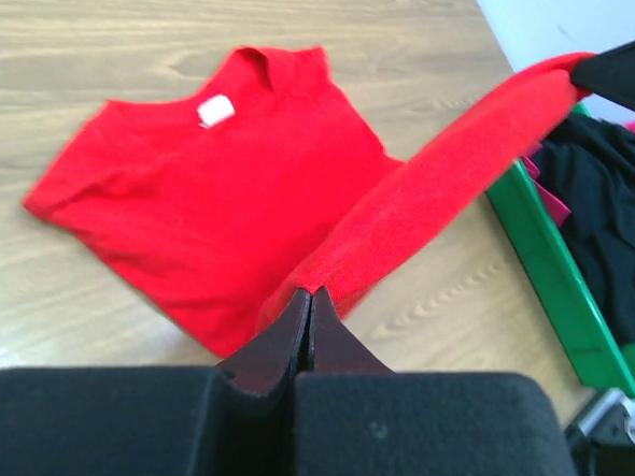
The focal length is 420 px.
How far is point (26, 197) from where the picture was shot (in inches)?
10.95

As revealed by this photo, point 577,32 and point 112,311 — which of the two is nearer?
point 112,311

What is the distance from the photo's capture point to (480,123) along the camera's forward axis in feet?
0.658

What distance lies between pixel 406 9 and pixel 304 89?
266 millimetres

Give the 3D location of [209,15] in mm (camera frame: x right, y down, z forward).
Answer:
(-103, -212, 404)

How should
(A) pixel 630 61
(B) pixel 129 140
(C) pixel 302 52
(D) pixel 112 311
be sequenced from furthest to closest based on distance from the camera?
(C) pixel 302 52 > (B) pixel 129 140 > (D) pixel 112 311 > (A) pixel 630 61

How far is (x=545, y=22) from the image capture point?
0.647 metres

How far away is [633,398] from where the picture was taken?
17.10 inches

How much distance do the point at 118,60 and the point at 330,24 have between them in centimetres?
25.0

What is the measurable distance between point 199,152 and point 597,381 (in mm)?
492

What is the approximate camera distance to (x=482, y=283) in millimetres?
464

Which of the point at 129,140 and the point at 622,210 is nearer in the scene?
the point at 129,140

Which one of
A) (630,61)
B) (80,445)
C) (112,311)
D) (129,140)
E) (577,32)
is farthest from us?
(577,32)

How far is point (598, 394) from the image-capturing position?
0.497 m

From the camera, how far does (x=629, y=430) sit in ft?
1.603

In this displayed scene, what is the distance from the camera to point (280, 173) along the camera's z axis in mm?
373

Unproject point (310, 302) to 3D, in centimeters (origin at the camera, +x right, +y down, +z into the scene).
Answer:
(-0.2, 2.0, 12.8)

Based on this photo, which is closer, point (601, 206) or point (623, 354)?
point (601, 206)

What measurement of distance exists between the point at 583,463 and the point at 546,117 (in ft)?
1.340

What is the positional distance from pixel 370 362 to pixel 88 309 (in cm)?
24.9

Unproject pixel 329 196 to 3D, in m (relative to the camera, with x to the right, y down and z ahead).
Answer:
(0.012, -0.039, 0.393)

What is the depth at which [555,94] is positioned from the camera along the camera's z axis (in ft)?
0.767

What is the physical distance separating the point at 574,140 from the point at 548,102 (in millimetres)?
349
